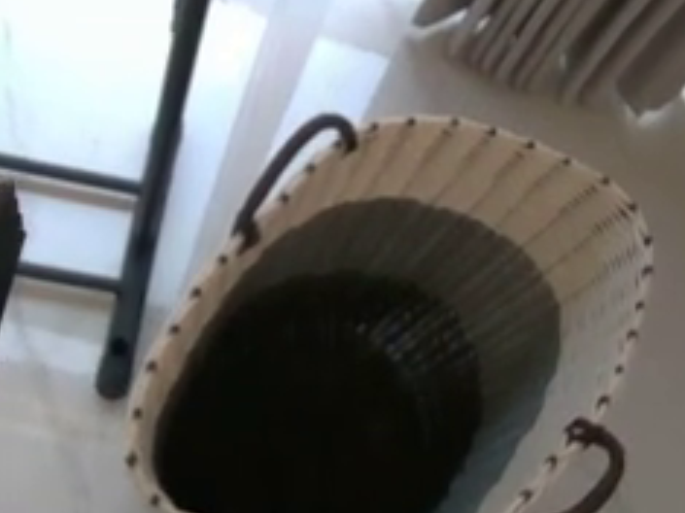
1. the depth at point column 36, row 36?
around 47.7 inches
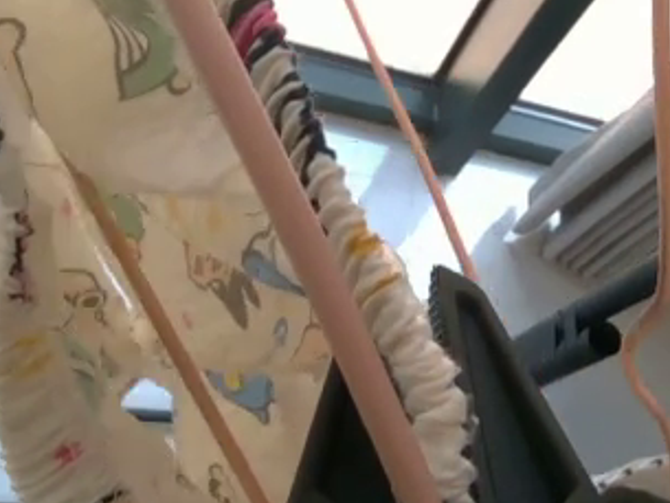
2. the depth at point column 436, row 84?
around 48.2 inches
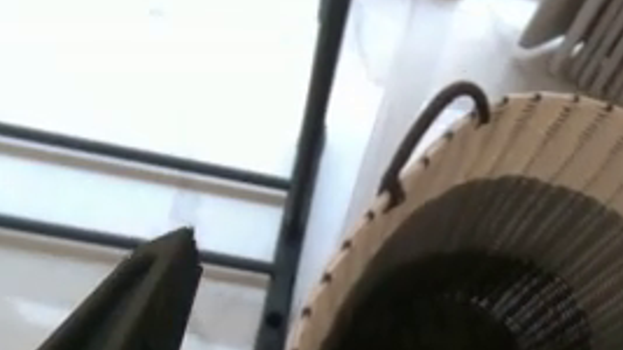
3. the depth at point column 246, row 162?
around 44.3 inches
